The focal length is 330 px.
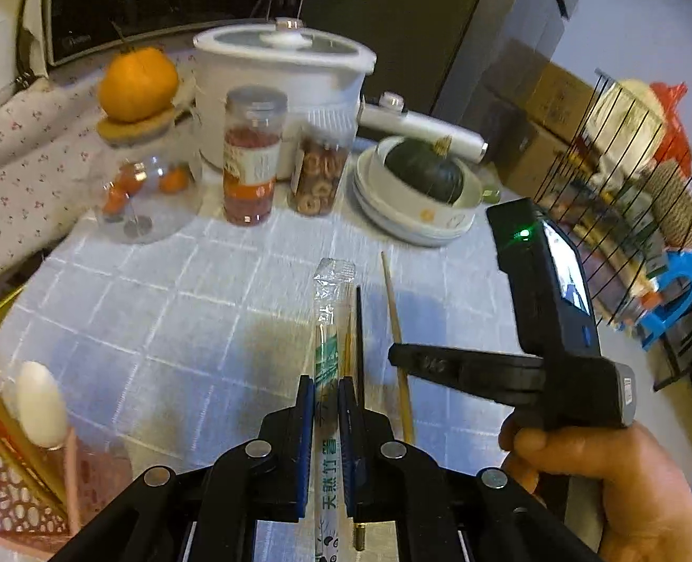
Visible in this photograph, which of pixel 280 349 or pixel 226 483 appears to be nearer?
pixel 226 483

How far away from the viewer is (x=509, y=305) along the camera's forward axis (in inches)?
15.38

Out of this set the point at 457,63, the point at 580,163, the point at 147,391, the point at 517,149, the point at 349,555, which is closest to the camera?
the point at 349,555

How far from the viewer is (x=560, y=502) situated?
0.103 metres

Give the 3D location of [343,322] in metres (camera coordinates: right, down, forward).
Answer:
(-0.001, 0.018, 0.139)

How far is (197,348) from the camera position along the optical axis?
0.252m

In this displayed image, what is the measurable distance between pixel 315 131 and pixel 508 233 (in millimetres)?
236

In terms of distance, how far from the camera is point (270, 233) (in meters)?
0.354

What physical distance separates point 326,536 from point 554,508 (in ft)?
0.366

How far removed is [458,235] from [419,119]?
0.592 ft

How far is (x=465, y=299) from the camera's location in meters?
0.373

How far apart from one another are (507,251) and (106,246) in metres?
0.368

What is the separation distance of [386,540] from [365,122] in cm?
48.1

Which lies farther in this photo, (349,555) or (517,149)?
(517,149)

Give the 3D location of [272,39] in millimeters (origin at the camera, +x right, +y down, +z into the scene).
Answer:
(-85, -301, 314)

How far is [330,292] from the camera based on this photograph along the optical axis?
0.143 meters

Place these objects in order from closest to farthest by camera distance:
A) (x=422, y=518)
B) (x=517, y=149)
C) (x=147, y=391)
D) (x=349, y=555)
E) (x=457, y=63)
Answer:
(x=422, y=518)
(x=349, y=555)
(x=147, y=391)
(x=457, y=63)
(x=517, y=149)

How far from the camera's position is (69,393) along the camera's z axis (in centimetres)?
18.8

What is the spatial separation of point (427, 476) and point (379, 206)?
33.8 cm

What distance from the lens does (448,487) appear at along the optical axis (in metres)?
0.059

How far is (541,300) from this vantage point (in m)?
0.125

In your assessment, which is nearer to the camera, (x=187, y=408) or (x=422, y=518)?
(x=422, y=518)

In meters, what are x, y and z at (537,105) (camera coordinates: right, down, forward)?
(0.822, -0.763, 1.067)
